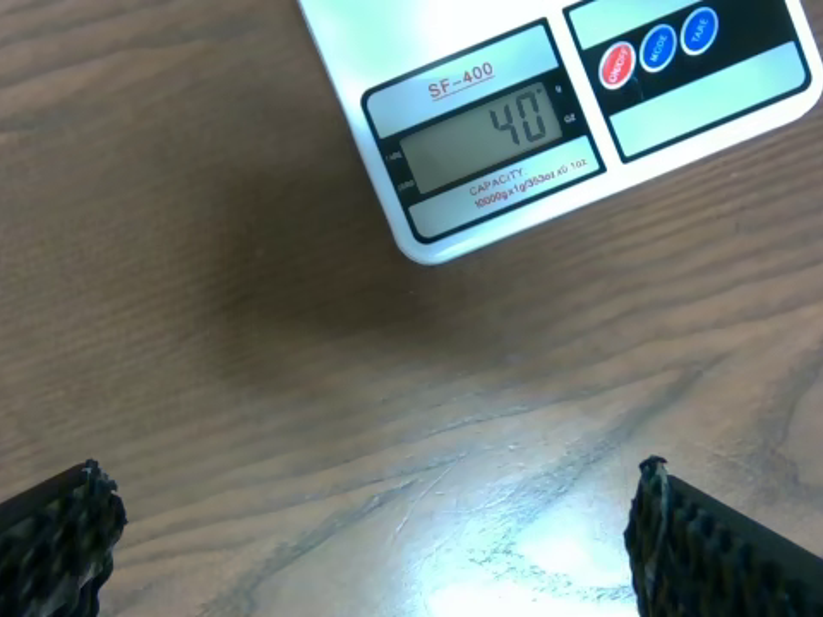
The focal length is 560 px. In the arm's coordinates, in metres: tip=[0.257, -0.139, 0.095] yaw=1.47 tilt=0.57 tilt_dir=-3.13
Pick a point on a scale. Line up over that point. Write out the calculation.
Scale: at (511, 139)
Going straight down, the gripper lands at: (395, 435)
Offset right in the image: about 0.039 m
Offset up in the image: about 0.099 m
Image right, in the arm's axes = (cos(yaw), sin(yaw)) = (cos(1.47), sin(1.47)) = (0.101, 0.995)
Image up, in the arm's axes = (-sin(yaw), cos(yaw)) = (-0.995, 0.101)
Move = offset right * image right + offset up * image up = 0.039 * (0.101, 0.995) + 0.099 * (-0.995, 0.101) = (-0.095, 0.049) m
Target = tip + move = (0.257, -0.139) + (-0.095, 0.049) = (0.162, -0.090) m
Distance to move = sqrt((-0.095)^2 + 0.049^2) = 0.107 m
Lined up to begin with (within 0.02 m)? 0.107 >= 0.02, so no
